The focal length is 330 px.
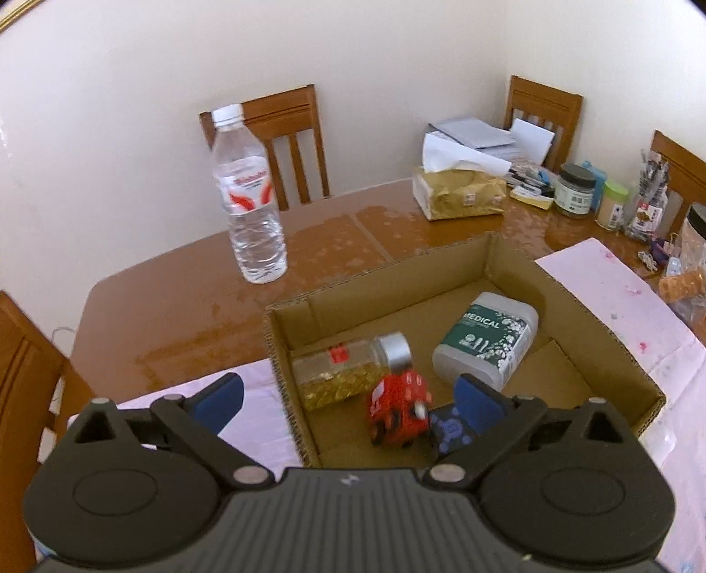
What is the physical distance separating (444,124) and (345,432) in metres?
1.32

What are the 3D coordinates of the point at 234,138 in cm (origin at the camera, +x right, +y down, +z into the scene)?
(-12.5, -15.8, 31.4)

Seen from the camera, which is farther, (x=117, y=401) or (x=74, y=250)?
(x=74, y=250)

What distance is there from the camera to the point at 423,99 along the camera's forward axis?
3.911 feet

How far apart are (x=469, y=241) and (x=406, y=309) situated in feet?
0.32

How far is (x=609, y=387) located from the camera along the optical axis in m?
0.22

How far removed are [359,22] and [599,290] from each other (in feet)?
3.74

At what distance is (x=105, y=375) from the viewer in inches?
12.70

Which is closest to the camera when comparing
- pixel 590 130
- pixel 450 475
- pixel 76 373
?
pixel 450 475

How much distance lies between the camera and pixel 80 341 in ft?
1.22

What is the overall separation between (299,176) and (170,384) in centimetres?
94.6

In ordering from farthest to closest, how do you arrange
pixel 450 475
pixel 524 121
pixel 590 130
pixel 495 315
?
1. pixel 524 121
2. pixel 590 130
3. pixel 495 315
4. pixel 450 475

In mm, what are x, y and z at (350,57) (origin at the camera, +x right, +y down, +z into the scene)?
(-5, -820, 992)

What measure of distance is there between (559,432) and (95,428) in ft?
0.45

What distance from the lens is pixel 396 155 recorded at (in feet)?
4.28

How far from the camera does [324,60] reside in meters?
0.97

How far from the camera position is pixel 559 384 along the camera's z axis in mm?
250

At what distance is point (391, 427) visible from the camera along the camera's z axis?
0.21 metres

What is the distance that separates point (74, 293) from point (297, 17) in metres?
1.37

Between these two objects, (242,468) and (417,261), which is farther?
(417,261)

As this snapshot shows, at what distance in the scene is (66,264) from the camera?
3.160ft

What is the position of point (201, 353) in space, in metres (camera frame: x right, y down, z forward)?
(-0.170, 0.074, 0.342)

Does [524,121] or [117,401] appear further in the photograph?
[524,121]
